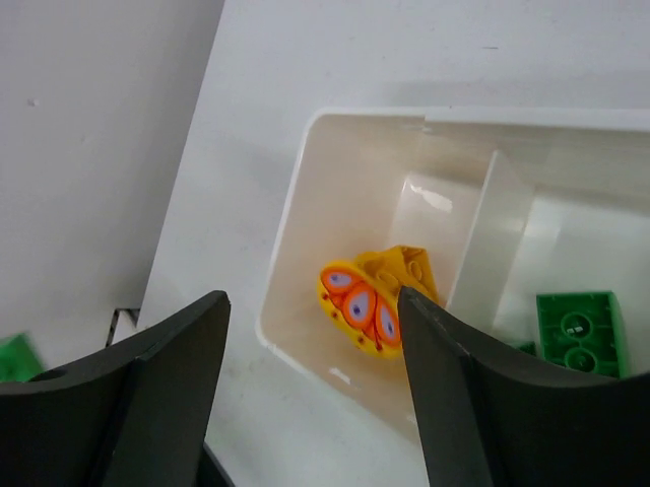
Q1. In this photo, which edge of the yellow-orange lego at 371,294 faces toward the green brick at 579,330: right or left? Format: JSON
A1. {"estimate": "right"}

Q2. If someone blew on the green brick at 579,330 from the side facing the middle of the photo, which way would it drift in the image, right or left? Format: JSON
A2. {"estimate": "right"}

